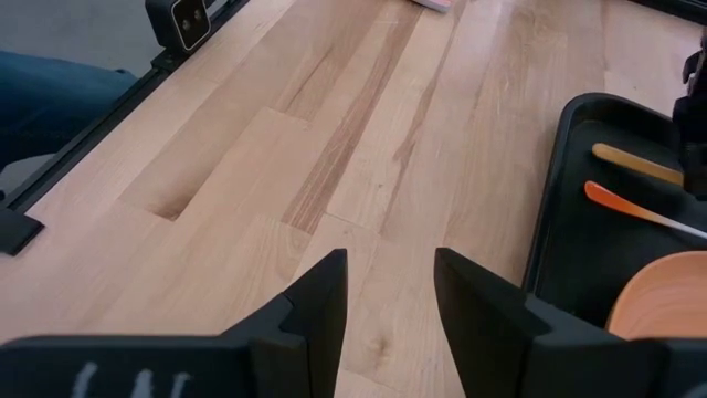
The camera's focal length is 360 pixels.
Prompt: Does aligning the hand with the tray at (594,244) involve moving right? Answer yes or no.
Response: Yes.

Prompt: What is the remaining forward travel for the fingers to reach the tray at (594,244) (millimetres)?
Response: 166 mm.

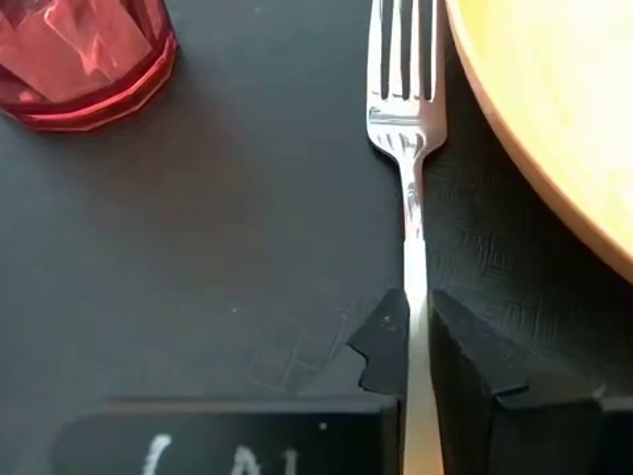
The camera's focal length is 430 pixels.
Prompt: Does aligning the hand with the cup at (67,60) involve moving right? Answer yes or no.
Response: No.

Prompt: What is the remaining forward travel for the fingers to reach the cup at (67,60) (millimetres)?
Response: 35 mm.

